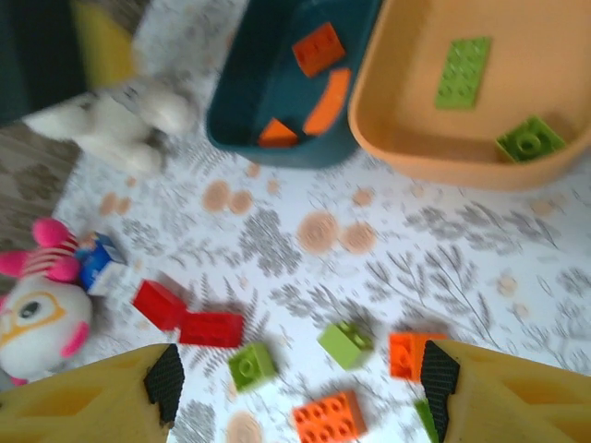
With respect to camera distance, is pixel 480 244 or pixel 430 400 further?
pixel 480 244

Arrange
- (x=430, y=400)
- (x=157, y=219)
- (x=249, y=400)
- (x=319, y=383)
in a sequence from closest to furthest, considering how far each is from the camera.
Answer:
(x=430, y=400) < (x=319, y=383) < (x=249, y=400) < (x=157, y=219)

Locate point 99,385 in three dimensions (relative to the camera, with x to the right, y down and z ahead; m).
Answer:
(-0.038, 0.032, 0.069)

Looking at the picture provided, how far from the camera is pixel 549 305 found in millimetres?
237

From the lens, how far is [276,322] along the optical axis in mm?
335

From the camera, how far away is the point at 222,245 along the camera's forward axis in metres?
0.397

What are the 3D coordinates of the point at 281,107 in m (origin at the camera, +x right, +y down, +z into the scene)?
(-0.019, -0.130, 0.412)

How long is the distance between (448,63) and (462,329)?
223 mm

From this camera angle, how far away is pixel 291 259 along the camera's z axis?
0.347 meters

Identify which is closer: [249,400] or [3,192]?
[249,400]

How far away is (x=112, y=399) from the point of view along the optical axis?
2.47 inches

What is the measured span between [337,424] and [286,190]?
0.217 meters

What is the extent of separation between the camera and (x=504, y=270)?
25.6 cm

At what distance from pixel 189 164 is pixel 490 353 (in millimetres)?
439

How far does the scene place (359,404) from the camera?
0.909 ft

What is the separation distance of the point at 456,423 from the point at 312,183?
0.298 meters

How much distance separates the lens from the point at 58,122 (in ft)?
1.270

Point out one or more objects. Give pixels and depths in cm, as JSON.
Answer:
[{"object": "plush toy", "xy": [37, 323], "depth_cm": 40.2}]
